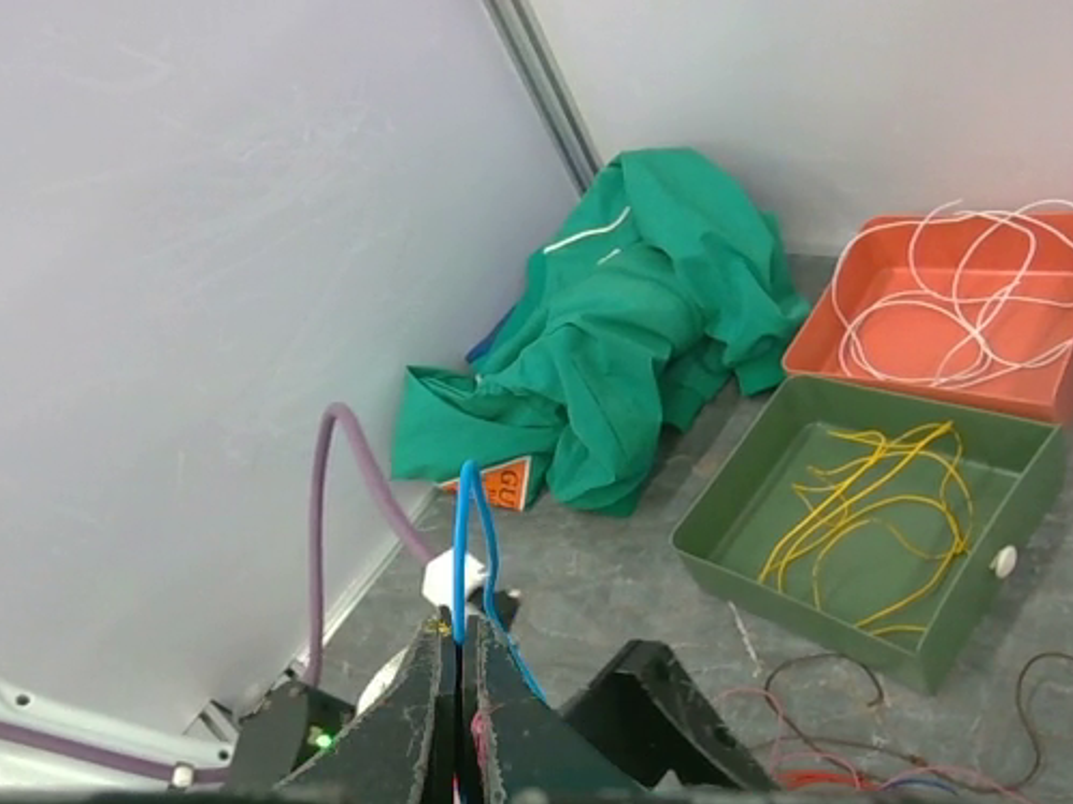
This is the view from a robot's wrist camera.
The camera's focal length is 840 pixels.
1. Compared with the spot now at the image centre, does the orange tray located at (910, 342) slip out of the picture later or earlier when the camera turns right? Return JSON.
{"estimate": "later"}
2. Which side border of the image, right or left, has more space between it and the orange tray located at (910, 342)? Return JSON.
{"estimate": "left"}
